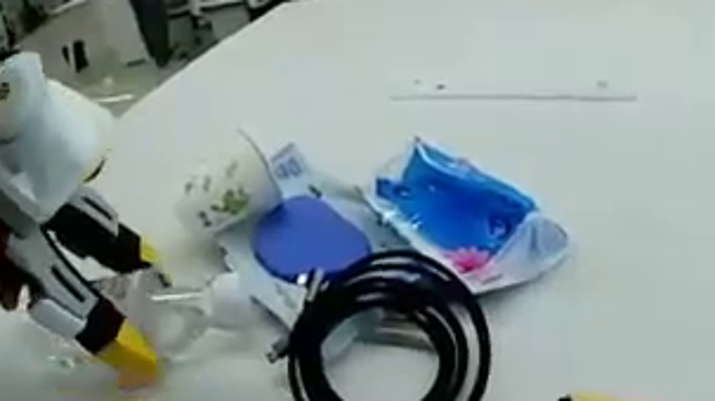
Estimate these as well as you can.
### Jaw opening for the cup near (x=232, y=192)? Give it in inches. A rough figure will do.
2 inches.

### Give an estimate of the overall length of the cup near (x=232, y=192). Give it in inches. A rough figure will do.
3 inches.

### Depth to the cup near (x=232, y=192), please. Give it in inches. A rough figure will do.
15 inches.

